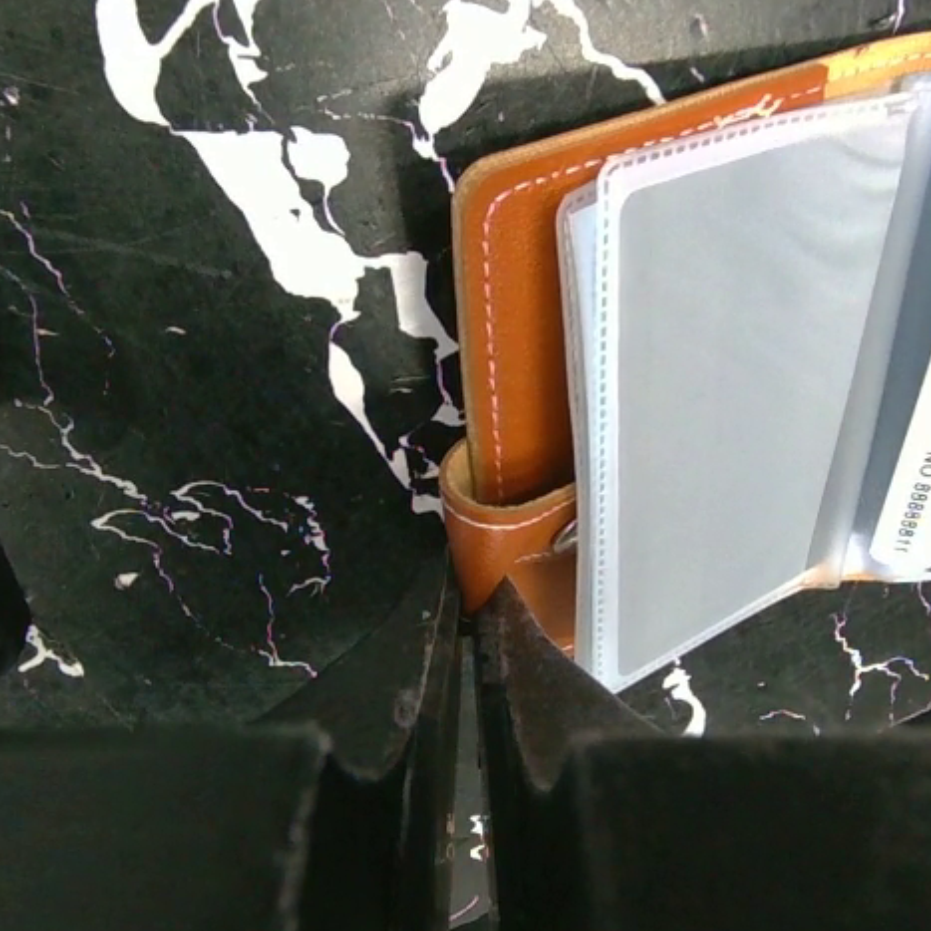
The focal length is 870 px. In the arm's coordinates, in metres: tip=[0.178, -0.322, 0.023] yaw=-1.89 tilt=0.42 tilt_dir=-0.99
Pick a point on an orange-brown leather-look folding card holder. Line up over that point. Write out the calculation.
Orange-brown leather-look folding card holder: pixel (509, 495)
Where the gripper would land: (455, 555)
Error right in the image ≈ 0.002 m
Error up in the image ≈ 0.026 m
Image right, in the arm's axes = (cos(yaw), sin(yaw)) = (cos(-1.89), sin(-1.89)) = (-0.314, -0.949)
Image up, in the arm's axes = (-sin(yaw), cos(yaw)) = (0.949, -0.314)
Move = error right × image right + error up × image up = 0.002 × (-0.314, -0.949) + 0.026 × (0.949, -0.314) = (0.024, -0.010) m
Goal = tip + move = (0.178, -0.322) + (0.024, -0.010) = (0.202, -0.332) m
Distance to move = √(0.024² + (-0.010)²) = 0.026 m
Lined up already (within 0.02 m)? 0.026 ≥ 0.02, so no
